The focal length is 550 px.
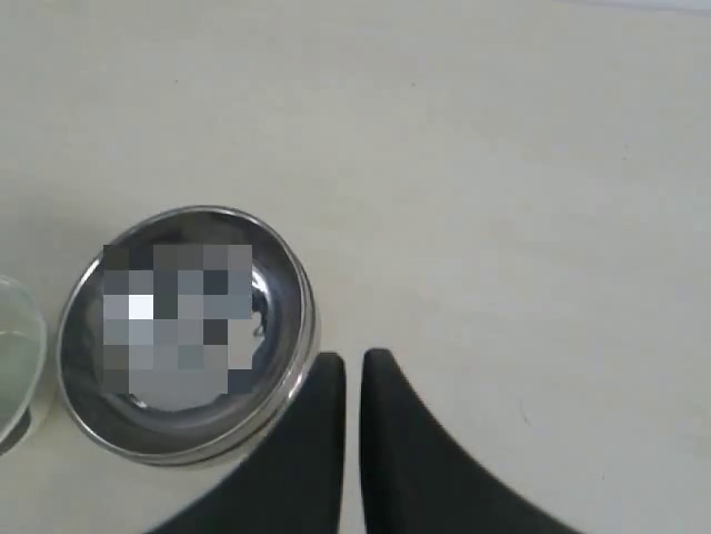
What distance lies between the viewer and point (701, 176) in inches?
14.93

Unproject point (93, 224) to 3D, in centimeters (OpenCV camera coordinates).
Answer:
(-20.5, -1.6, 43.6)

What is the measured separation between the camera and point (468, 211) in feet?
1.289

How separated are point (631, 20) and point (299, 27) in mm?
285

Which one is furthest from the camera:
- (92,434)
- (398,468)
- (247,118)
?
(247,118)

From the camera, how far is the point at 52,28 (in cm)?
56.0

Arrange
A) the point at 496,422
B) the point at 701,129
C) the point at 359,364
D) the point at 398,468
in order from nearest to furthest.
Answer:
the point at 398,468
the point at 359,364
the point at 496,422
the point at 701,129

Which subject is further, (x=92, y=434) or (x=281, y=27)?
(x=281, y=27)

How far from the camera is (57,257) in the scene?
1.396 feet

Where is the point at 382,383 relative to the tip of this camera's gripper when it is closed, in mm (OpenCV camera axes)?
(6, -7, -21)

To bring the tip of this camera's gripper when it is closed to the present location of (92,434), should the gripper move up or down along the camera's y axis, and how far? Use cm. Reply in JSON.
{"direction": "down", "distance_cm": 6.0}

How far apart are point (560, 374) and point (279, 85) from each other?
0.323 meters

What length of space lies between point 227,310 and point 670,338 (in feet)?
0.897

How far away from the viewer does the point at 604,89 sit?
426 millimetres

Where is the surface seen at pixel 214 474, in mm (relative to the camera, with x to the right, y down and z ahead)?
(-84, 138, 333)

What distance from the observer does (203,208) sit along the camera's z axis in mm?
320

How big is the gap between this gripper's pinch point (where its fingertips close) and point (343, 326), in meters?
0.246

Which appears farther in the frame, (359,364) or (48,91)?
(48,91)

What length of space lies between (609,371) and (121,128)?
42.4cm

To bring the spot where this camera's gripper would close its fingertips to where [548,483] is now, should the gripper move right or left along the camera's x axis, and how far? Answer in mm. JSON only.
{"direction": "right", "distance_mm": 108}

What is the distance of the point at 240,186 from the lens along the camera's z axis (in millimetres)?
433

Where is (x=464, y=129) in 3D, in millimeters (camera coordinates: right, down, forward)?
(86, -90, 428)

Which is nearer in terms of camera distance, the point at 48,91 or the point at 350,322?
the point at 350,322

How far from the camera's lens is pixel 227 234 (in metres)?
0.326

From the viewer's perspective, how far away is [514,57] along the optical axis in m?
0.454

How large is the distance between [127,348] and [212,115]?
228 mm

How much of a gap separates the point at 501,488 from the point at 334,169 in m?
0.370
